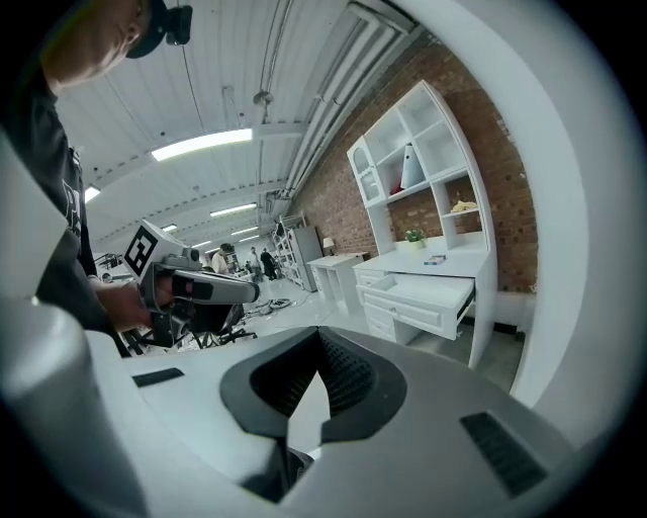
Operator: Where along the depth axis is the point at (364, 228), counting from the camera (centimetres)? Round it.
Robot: Approximately 210 centimetres.
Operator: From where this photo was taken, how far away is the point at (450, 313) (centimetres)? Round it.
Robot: Approximately 42 centimetres.
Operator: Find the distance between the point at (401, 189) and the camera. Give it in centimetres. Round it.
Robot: Approximately 114 centimetres.
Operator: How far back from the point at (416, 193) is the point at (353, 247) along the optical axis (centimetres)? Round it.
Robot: Approximately 125 centimetres.
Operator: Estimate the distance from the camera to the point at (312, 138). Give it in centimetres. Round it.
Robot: Approximately 196 centimetres.
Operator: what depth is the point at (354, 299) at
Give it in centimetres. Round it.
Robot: Approximately 205 centimetres.
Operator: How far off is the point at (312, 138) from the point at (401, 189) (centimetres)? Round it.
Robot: Approximately 164 centimetres.
